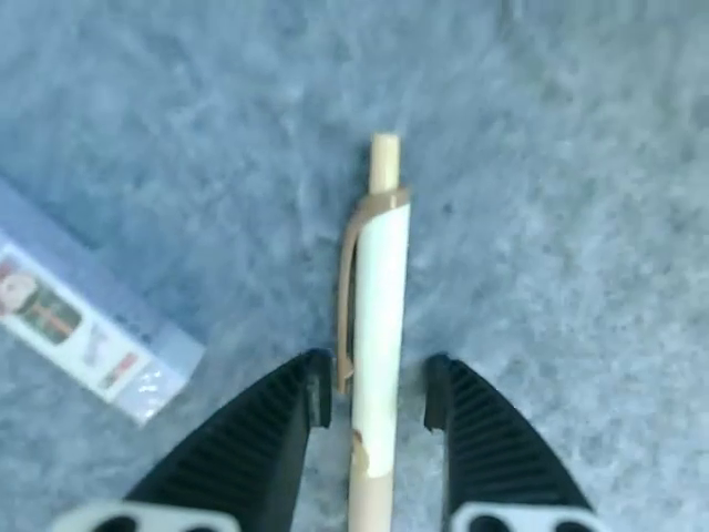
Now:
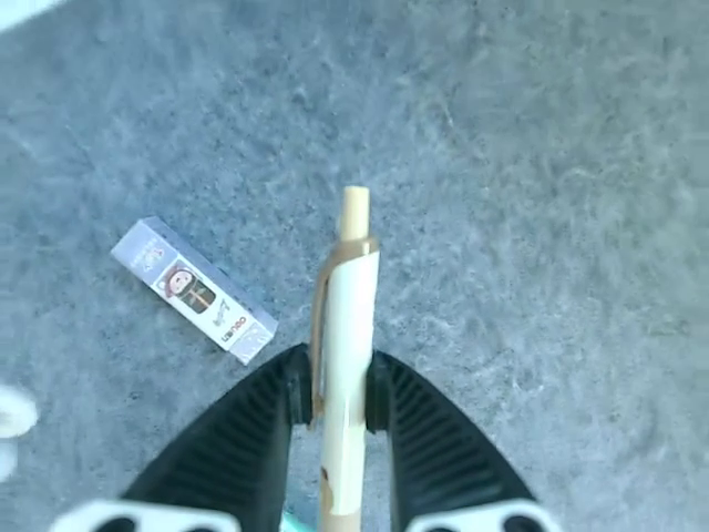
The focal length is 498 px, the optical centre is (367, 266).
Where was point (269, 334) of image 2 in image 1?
[179, 376]
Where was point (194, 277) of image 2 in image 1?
[39, 285]
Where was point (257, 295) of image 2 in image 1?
[167, 304]
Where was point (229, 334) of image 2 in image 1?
[111, 378]
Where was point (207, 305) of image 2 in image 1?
[69, 331]
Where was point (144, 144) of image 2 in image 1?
out of view
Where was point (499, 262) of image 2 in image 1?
[574, 270]
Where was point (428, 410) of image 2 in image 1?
on the gripper
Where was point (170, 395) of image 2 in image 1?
[43, 440]
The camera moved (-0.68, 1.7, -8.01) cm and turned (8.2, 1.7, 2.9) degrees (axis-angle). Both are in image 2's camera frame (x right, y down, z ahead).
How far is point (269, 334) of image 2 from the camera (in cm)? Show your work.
Match in image 1: (179, 376)
Lens distortion: small
Corrected for the turn = (179, 376) rotated by (-8.2, -1.7, -2.9) degrees = (161, 466)
Parallax in y = 466 - 334 = 132 px
Pixels from centre = 466 - 266 = 200 px
Depth = (focal length × move down - pixels from centre × move ahead) / parallax = (498 × 1.7 - 200 × (-8.01)) / 132 = (846.6 - (-1602)) / 132 = 2448.6 / 132 = 18.6 cm
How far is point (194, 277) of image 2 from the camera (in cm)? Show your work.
Match in image 1: (39, 285)
Lens distortion: small
Corrected for the turn = (39, 285) rotated by (-8.2, -1.7, -2.9) degrees = (14, 376)
Parallax in x = 14 - 194 = -180 px
Pixels from centre = 14 - 367 = -353 px
Depth = (focal length × move right - pixels from centre × move ahead) / parallax = (498 × (-0.68) - (-353) × (-8.01)) / (-180) = (-338.64 - 2827.53) / (-180) = -3166.17 / (-180) = 17.6 cm
